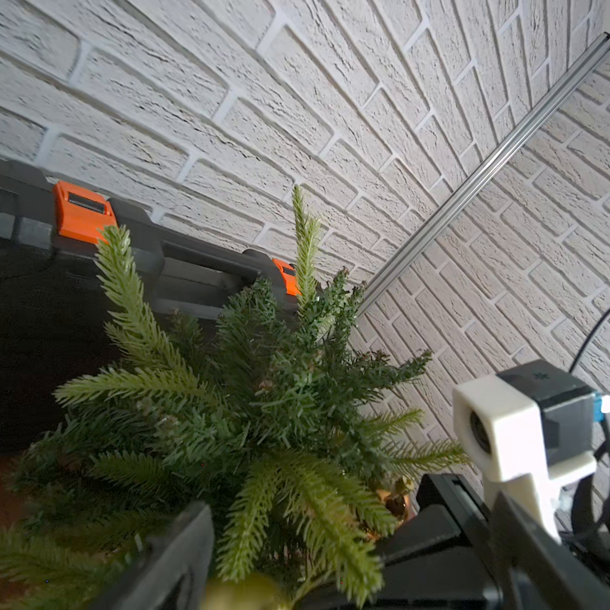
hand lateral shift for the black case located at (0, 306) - Left 23.8 centimeters.
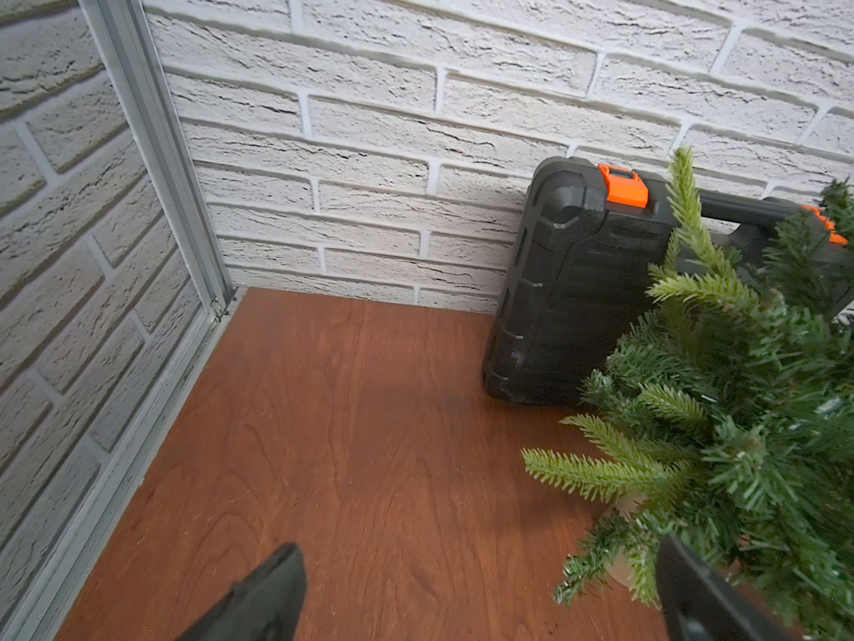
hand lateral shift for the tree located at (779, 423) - Right 17.7 centimeters.
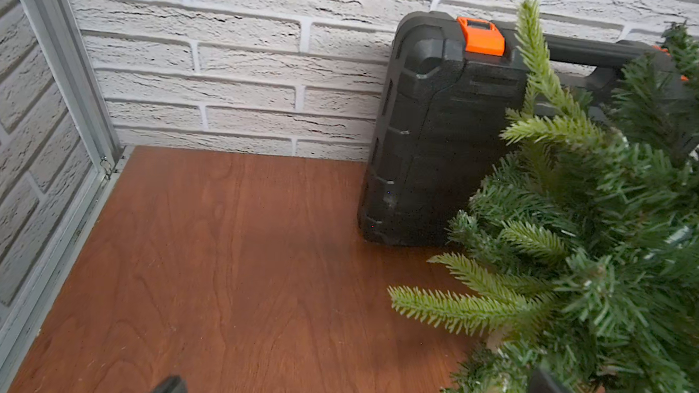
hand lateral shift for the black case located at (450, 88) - Right 8.3 centimeters.
